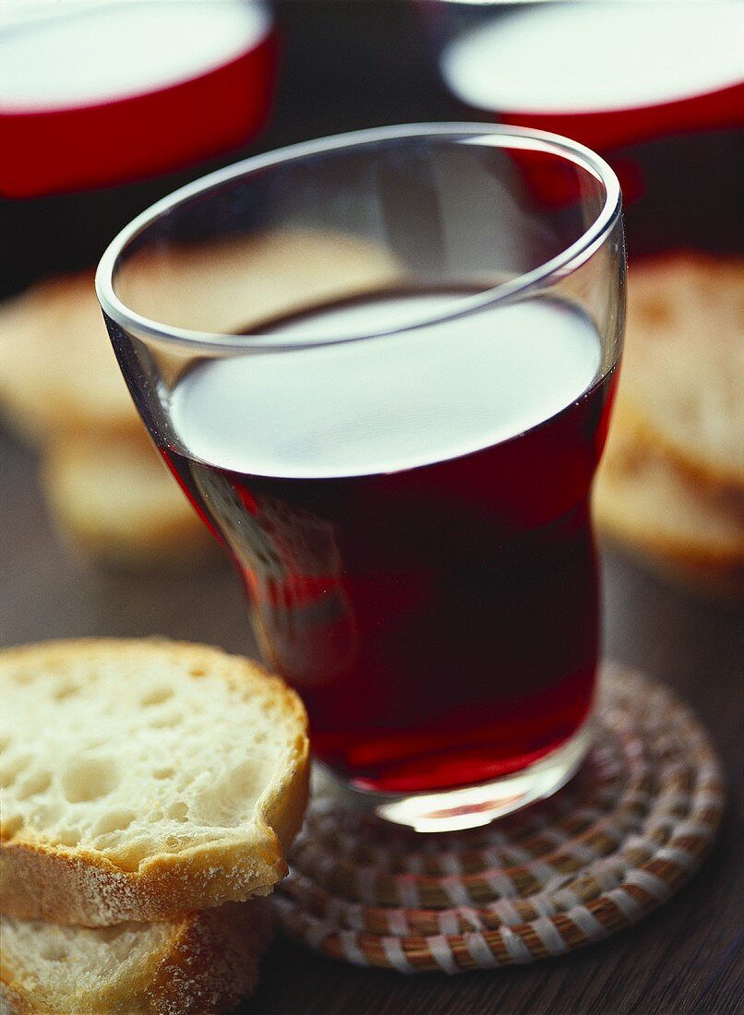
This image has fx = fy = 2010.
> How long is the glass of red wine located at (396, 438) physically?
10.7 centimeters.
> Is the glass of red wine located at (396, 438) more than 3.7 centimeters in width? (Y/N)
Y.
> Tell me the distance from the viewpoint to the glass of red wine located at (396, 438).
29.3 centimeters.
